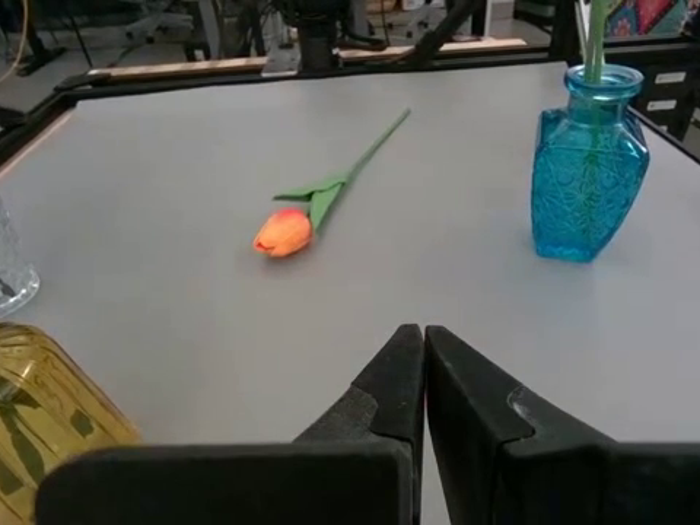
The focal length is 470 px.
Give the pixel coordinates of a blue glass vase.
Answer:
[585, 166]

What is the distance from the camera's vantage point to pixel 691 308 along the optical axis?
295mm

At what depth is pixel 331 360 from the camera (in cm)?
28.8

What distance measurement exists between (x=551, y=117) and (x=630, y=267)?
12.4 cm

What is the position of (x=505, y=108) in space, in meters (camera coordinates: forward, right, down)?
(0.574, 0.192, -0.190)

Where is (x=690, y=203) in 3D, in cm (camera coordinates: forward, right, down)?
(38.9, 29.5, -5.1)

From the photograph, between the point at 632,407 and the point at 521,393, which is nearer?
the point at 521,393

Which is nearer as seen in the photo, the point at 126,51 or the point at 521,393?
the point at 521,393

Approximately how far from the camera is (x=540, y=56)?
0.71m

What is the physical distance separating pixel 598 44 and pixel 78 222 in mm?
436

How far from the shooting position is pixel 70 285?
0.37 metres

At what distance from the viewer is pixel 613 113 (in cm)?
28.0

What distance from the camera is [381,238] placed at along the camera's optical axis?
0.38 m

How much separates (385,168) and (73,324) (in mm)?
301

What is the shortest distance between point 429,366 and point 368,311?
0.23 metres

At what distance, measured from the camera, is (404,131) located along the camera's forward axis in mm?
539

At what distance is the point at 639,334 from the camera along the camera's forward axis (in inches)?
11.15

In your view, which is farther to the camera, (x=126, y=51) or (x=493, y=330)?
(x=126, y=51)
